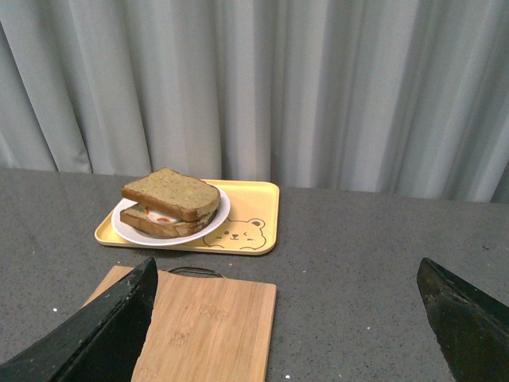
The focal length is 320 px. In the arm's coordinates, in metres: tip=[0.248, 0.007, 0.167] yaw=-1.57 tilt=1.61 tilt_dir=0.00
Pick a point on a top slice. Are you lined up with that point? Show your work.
Top slice: at (179, 195)
Where the gripper would land if lowered straight down: below the image
Error right in the image: about -0.140 m
Error up in the image: about 0.387 m
Image right, in the arm's axes = (cos(yaw), sin(yaw)) = (cos(-1.57), sin(-1.57)) = (0.001, -1.000)
Image up, in the arm's axes = (-sin(yaw), cos(yaw)) = (1.000, 0.001)
Move = error right * image right + error up * image up = -0.140 * (0.001, -1.000) + 0.387 * (1.000, 0.001) = (0.387, 0.140) m
New position = tip + move = (0.248, 0.007) + (0.387, 0.140) = (0.635, 0.147) m
Distance to move = sqrt(0.387^2 + 0.140^2) = 0.412 m
Lined up (within 0.02 m)? 0.412 >= 0.02, so no
